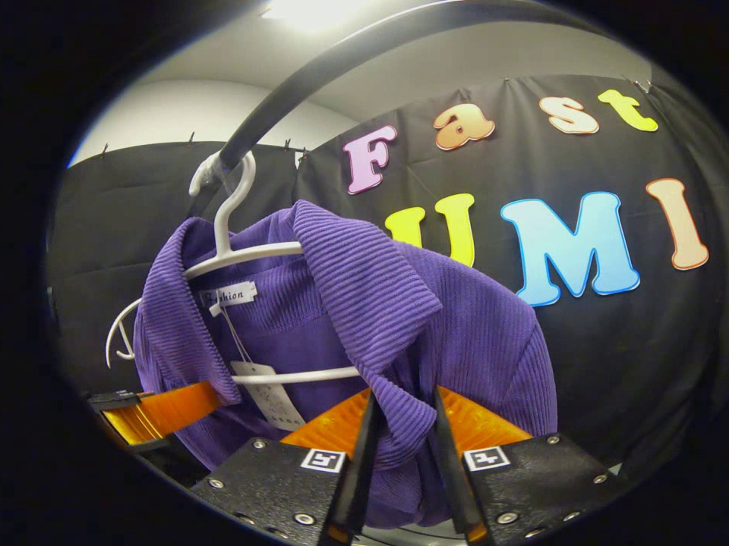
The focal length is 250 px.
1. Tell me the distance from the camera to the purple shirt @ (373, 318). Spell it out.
eleven centimetres
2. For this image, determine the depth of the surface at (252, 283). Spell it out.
fifteen centimetres
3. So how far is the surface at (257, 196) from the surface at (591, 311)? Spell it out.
one hundred fifty-seven centimetres
